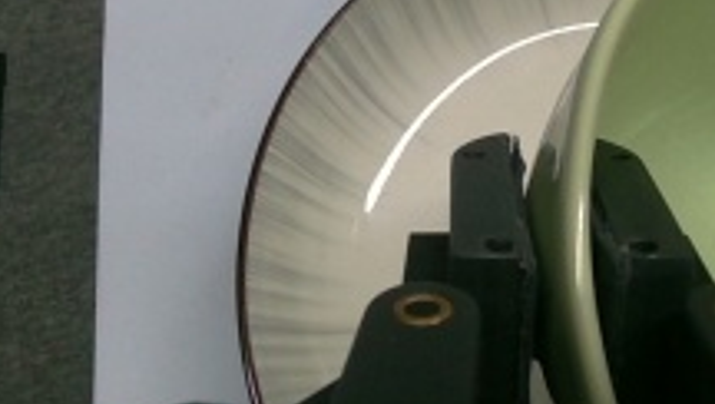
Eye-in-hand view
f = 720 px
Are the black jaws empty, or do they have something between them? Something is between them
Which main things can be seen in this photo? A plate, a green bowl, a black gripper and a white surface
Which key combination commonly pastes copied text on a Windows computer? Ctrl+V
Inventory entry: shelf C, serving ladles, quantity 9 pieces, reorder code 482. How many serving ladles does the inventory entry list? The entry lists 9 pieces.
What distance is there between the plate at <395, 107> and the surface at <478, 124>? ~2.1 centimetres
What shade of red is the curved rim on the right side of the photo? The rim isn't red; it is pale green.
